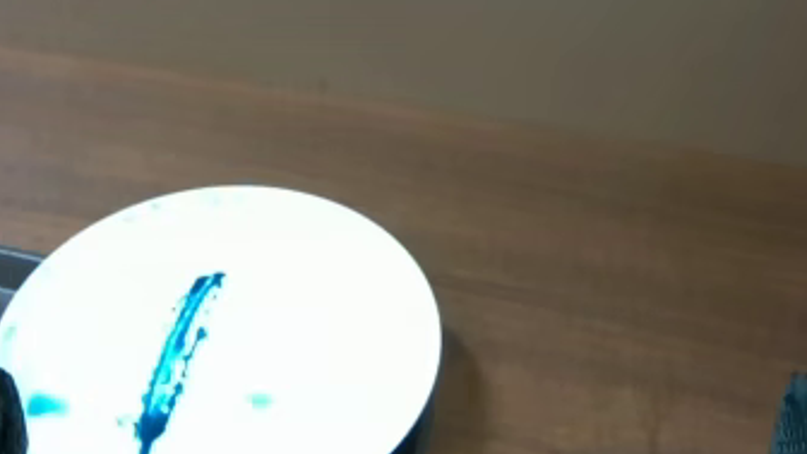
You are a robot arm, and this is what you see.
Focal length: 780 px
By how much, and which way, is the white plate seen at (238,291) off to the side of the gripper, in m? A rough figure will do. 0.08 m left
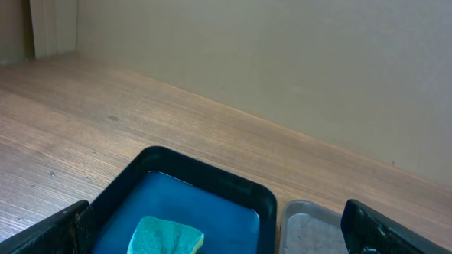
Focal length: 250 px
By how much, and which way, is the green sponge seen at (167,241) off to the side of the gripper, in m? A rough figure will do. 0.05 m left
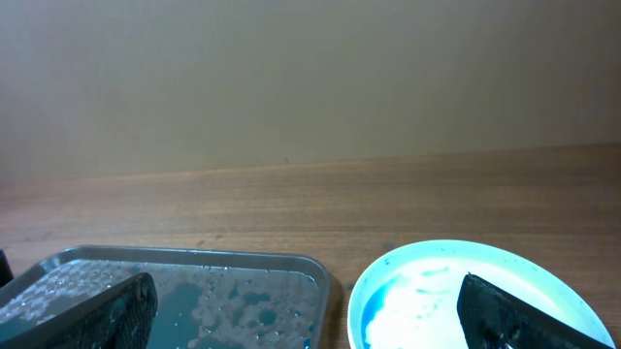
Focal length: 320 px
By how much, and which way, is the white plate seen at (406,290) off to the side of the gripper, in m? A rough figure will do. 0.10 m right
